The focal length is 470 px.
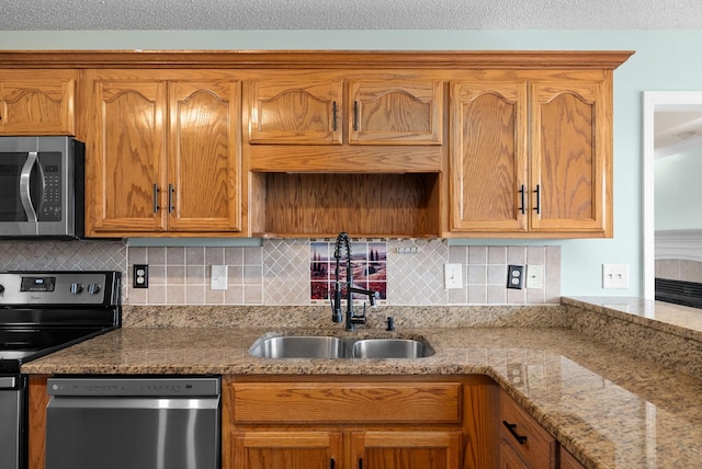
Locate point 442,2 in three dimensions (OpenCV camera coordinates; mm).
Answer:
(420, -1063, 2131)

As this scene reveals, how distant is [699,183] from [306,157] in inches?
167

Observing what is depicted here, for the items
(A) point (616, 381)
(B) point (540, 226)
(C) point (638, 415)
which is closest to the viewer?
(C) point (638, 415)

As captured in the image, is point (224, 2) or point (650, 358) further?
point (224, 2)

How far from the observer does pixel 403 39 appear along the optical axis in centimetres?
237

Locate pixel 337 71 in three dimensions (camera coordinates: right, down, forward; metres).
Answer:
(-0.06, -0.71, 2.02)

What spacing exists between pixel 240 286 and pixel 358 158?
35.1 inches

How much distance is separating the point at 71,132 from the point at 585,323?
2.43m

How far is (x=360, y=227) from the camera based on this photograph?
2359 mm

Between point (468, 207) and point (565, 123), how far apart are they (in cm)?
56

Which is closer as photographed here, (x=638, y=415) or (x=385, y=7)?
(x=638, y=415)

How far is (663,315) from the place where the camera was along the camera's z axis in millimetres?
1756

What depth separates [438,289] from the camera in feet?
7.64

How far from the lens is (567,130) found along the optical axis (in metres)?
2.01

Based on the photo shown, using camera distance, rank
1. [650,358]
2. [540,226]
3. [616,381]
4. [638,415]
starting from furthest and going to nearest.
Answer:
[540,226]
[650,358]
[616,381]
[638,415]

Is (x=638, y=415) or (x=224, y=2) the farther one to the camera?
(x=224, y=2)

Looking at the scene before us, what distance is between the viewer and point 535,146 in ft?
6.57

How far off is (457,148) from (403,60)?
446 mm

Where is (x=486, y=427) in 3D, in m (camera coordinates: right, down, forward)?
(0.47, 0.68, 1.62)

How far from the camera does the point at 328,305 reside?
233 cm

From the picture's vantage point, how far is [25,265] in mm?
2326

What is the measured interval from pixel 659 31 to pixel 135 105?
2.58 m

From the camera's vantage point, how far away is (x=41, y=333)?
2.18 m
